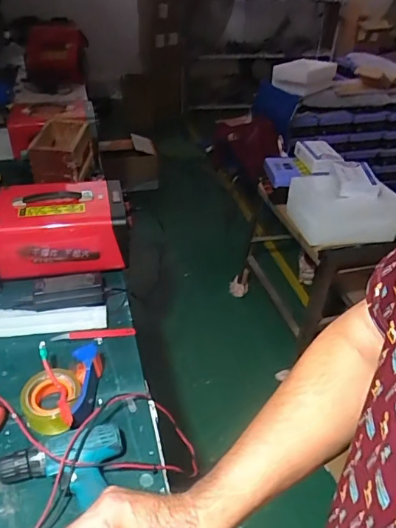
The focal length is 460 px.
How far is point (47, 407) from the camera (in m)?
0.739
